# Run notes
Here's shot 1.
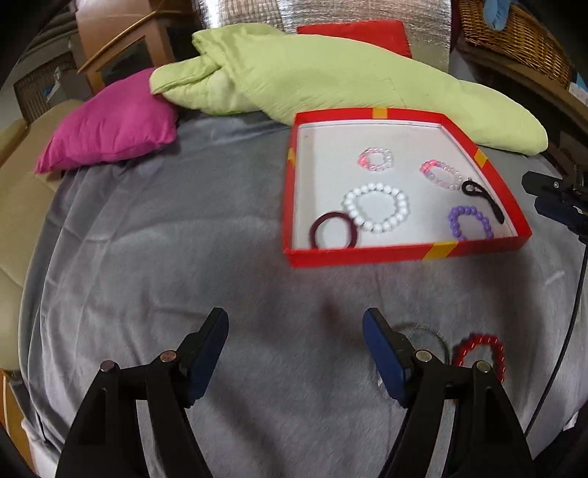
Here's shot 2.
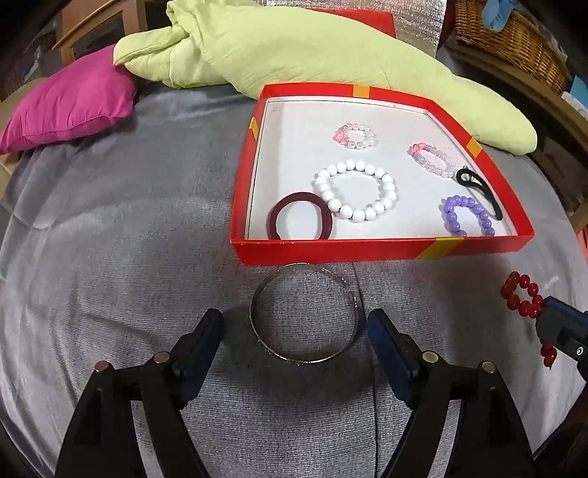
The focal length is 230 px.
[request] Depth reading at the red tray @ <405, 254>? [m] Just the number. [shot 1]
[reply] 0.171
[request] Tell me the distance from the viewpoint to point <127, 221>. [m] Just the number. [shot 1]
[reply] 0.282
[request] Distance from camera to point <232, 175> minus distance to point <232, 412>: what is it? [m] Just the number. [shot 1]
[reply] 0.161
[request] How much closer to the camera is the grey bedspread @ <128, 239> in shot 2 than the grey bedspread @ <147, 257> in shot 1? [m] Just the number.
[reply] 0.078
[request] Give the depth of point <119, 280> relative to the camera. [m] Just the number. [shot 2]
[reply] 0.130
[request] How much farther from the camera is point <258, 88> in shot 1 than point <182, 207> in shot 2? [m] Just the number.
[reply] 0.112
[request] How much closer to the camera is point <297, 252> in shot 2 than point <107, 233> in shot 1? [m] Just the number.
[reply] 0.150
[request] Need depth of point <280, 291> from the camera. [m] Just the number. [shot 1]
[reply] 0.185
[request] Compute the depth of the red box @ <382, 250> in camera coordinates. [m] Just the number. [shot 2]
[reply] 0.130
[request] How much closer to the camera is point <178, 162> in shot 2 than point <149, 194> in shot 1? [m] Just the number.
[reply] 0.108
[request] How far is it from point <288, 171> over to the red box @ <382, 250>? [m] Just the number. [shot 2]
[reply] 0.107
